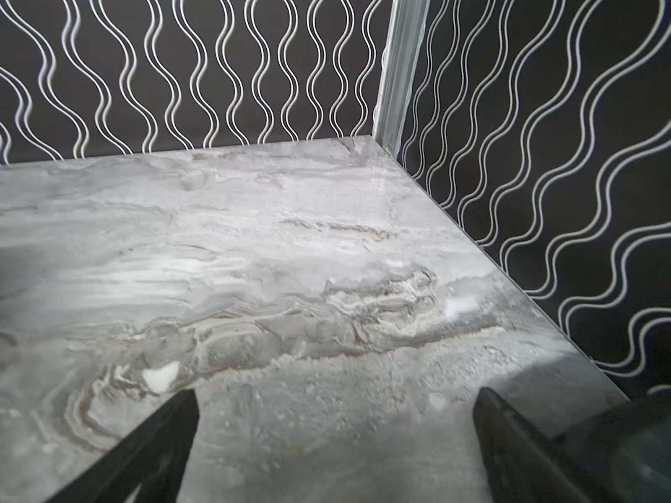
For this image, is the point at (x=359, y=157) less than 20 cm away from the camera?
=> No
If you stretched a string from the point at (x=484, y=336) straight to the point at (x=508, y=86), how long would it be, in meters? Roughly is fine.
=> ~0.24 m
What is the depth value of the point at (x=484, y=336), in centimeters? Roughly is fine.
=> ~22 cm
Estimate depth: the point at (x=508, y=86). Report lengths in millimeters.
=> ~286 mm
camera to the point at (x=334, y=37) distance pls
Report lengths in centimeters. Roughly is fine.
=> ~39 cm
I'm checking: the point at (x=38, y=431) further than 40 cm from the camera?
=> No
